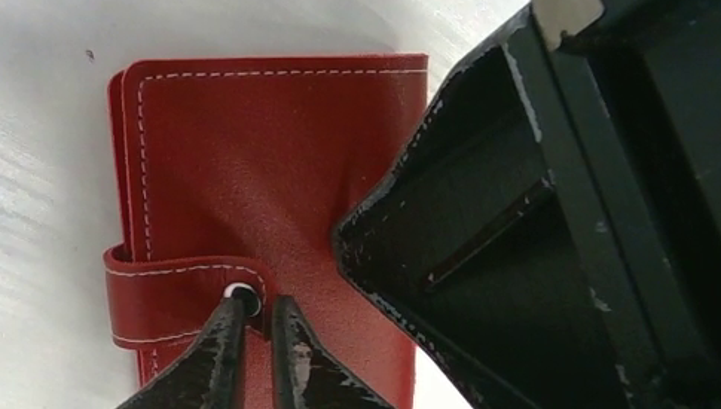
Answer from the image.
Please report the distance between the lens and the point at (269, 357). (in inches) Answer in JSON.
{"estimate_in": 3.9}
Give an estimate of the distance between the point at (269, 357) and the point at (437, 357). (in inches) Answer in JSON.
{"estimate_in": 1.3}
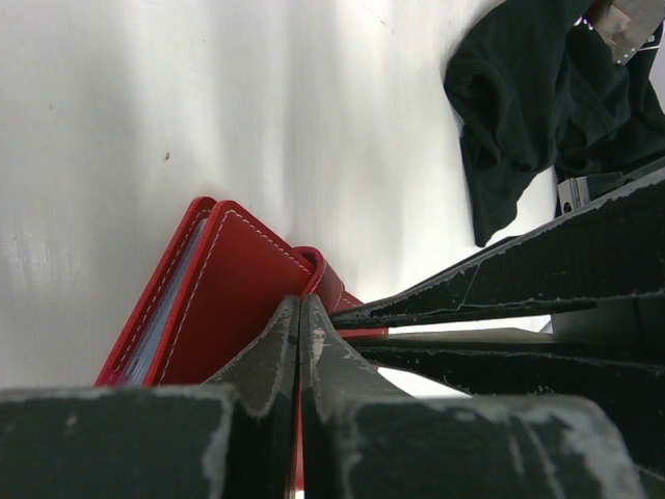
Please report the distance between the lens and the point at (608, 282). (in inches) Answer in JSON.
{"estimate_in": 3.4}
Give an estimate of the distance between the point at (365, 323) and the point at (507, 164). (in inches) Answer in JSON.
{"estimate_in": 9.2}
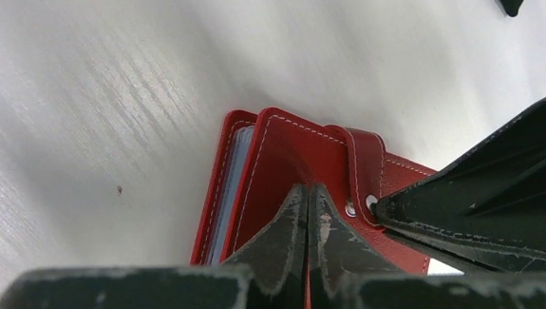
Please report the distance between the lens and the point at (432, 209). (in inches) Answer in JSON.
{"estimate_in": 5.4}
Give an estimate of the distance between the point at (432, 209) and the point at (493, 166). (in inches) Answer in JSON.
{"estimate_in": 1.0}
